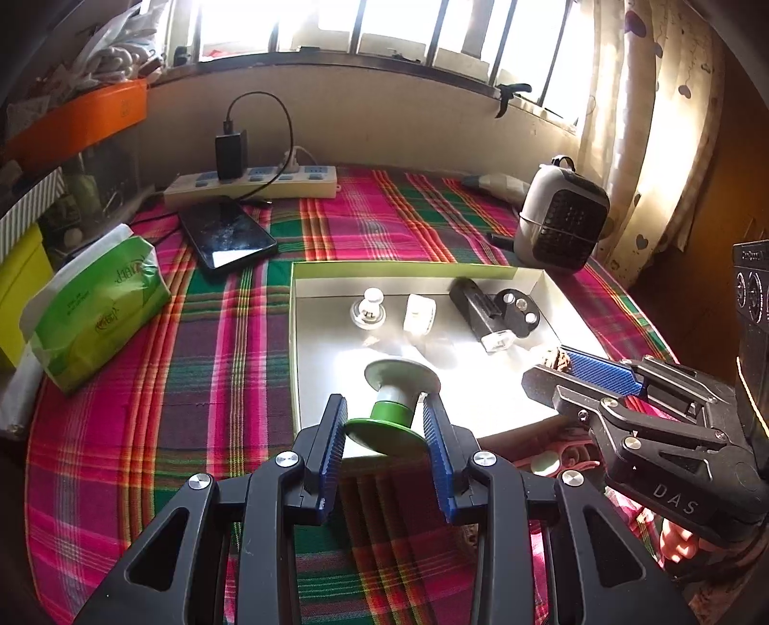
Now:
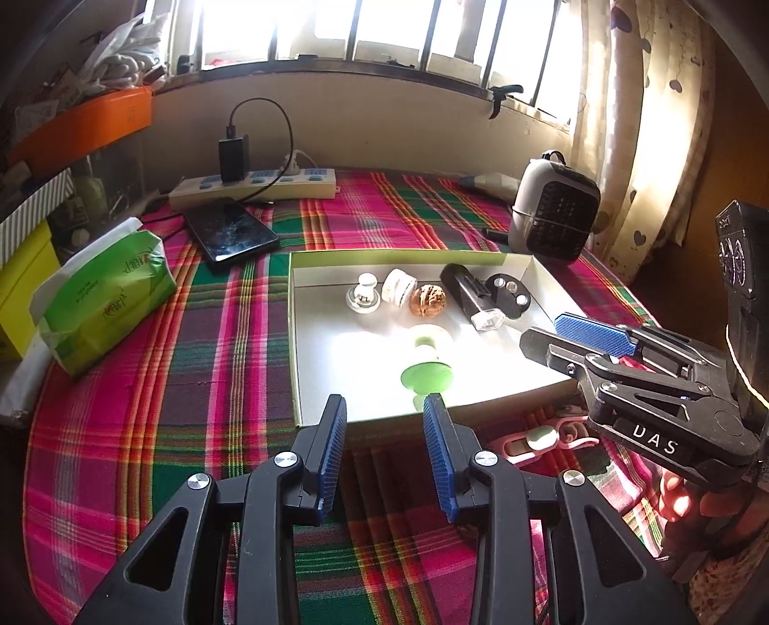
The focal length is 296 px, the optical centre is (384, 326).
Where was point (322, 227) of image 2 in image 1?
[322, 230]
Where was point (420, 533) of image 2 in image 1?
[423, 558]
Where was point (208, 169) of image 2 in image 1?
[204, 164]
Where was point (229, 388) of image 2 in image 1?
[228, 410]
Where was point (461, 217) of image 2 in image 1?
[465, 220]
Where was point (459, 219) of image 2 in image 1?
[464, 222]
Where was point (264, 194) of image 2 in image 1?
[262, 193]
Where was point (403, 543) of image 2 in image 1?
[407, 568]
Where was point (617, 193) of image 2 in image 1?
[624, 199]
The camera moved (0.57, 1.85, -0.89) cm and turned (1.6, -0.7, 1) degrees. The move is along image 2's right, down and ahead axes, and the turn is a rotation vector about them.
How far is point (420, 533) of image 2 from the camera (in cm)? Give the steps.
In image 1: (423, 558)
Lens distortion: too large to triangulate
Estimated depth ≈ 12.7 cm
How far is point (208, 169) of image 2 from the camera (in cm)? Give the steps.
In image 1: (204, 164)
Lens distortion: too large to triangulate
Estimated depth ≈ 42.3 cm
